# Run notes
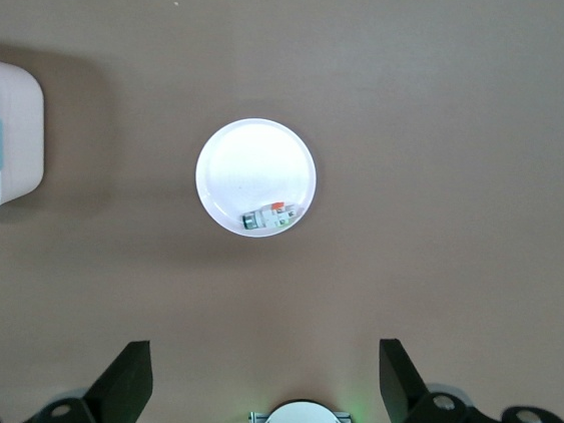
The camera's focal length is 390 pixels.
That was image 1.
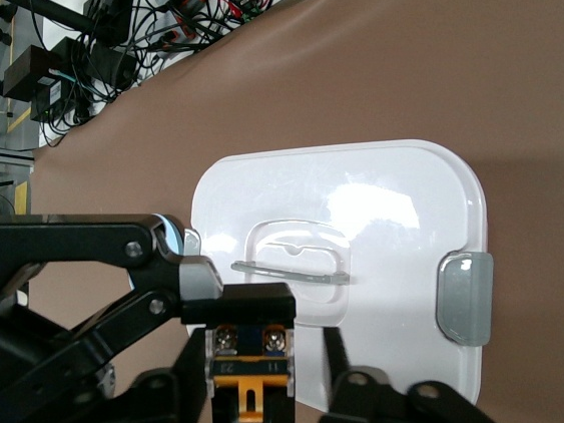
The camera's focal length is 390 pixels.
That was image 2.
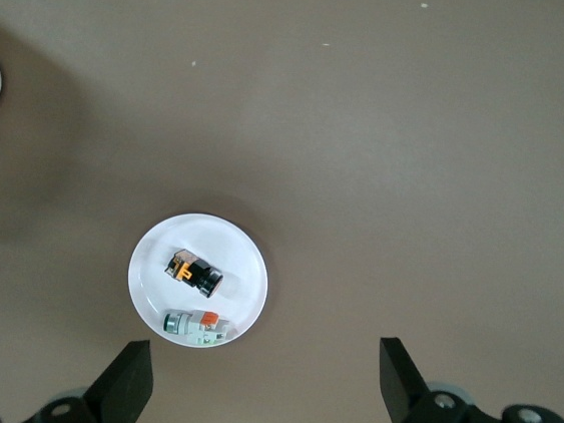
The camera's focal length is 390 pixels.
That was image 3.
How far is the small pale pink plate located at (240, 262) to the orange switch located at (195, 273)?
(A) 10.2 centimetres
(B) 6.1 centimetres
B
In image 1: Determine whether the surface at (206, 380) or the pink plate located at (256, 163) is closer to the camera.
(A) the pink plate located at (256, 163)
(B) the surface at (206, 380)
A
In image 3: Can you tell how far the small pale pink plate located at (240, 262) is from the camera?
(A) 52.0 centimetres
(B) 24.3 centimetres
A
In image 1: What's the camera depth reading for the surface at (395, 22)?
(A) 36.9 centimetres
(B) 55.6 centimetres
B
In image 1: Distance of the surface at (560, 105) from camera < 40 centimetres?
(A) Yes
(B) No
B
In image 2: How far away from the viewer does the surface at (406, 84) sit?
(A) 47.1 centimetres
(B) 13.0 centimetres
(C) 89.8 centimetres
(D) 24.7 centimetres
A
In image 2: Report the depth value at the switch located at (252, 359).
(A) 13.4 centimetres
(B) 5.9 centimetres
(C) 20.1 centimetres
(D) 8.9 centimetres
A
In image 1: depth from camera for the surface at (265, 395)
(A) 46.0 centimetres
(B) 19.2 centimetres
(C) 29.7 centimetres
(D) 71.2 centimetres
D
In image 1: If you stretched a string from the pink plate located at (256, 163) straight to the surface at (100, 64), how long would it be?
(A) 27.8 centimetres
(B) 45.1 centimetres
A
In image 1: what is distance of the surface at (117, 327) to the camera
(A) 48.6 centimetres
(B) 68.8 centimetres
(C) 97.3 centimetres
B
